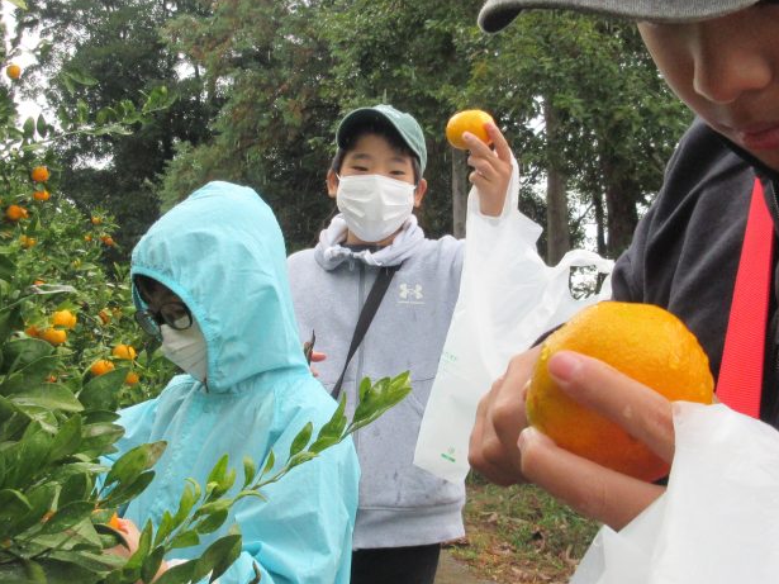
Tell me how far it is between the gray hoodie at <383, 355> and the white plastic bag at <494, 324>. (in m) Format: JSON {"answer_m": 0.49}
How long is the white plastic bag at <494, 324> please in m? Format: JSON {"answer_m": 0.41}
